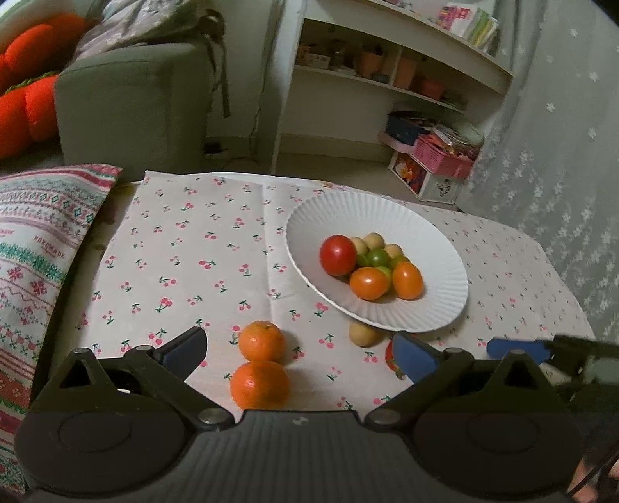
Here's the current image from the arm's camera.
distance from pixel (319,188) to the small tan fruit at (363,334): 264 mm
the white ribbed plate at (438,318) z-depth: 251 mm
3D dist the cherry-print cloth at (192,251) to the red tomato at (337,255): 158 mm
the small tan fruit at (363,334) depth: 248 mm
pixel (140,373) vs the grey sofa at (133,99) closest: pixel (140,373)
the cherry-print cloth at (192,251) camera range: 301 mm
